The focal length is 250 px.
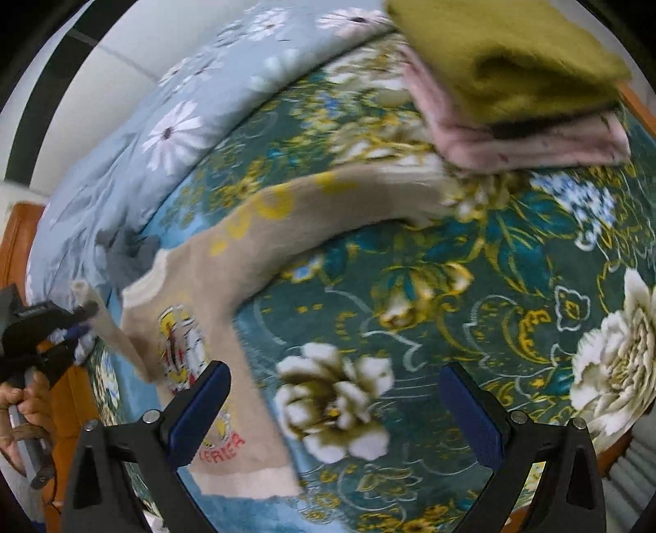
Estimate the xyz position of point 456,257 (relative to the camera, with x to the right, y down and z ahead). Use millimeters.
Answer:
(128, -29, 236)

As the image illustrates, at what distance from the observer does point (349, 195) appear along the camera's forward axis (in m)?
0.226

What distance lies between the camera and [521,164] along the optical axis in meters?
0.199

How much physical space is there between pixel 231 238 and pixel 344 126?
0.227 metres

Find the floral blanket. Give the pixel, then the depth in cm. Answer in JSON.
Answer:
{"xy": [513, 263], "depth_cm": 20.9}

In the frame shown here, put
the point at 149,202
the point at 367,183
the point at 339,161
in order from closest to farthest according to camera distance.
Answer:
the point at 367,183 < the point at 339,161 < the point at 149,202

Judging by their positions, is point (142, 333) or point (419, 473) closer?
point (419, 473)

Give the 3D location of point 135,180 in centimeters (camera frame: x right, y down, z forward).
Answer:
(-50.6, -27.1, 45.6)

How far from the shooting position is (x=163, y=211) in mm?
480

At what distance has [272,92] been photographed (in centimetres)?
37.6

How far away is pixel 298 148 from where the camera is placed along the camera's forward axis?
1.133ft

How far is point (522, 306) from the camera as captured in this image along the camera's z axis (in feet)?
0.656

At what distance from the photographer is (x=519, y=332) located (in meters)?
0.198

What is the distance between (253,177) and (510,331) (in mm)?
416

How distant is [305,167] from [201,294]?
25.4 centimetres

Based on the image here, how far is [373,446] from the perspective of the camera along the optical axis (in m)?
0.243

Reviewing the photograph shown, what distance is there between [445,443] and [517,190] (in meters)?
0.288

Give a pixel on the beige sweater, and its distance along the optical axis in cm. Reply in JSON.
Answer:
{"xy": [197, 295], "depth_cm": 36.6}

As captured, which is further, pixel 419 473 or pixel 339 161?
pixel 339 161
